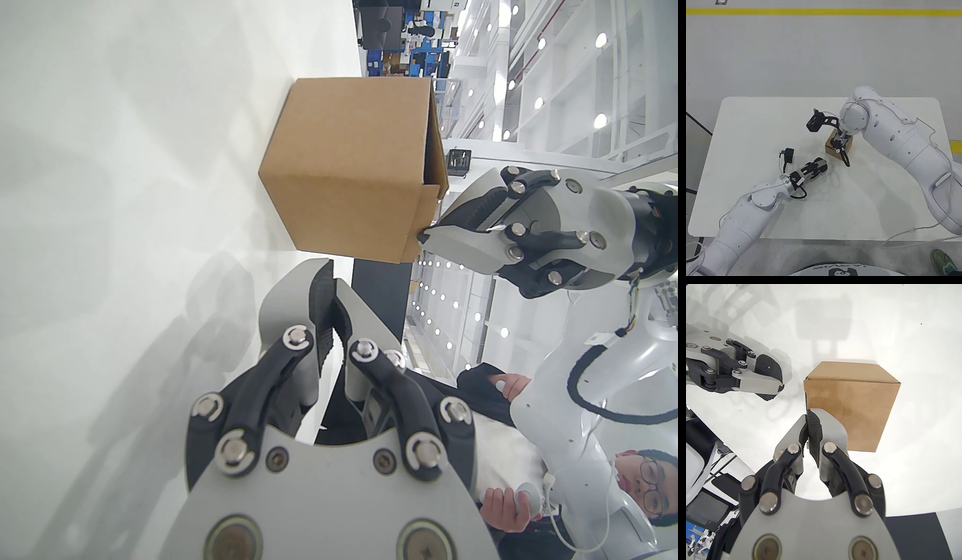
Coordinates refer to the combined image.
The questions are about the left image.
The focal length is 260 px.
### How far away does the carton near (350, 175) sit from the point where this was shot (centimeters)?
The camera is 12.1 centimetres from the carton near (350, 175).

### Which is at a greater distance from the camera, the spot at pixel (391, 431) or the spot at pixel (386, 167)?
The spot at pixel (386, 167) sits farther back.

### What depth does the camera see the spot at pixel (440, 271) at (centimeters)?
606.3 centimetres or so.

### Tell me the distance between the camera and the spot at pixel (268, 420). [centimeters]
Looks like 6.8 centimetres.

### If you measured from the camera, would the spot at pixel (397, 142) or the spot at pixel (140, 454) be closer?
The spot at pixel (140, 454) is in front.

### What depth would a depth sensor at the camera report for the spot at pixel (265, 70) (centimeters)?
The camera is 12.3 centimetres from the spot at pixel (265, 70).

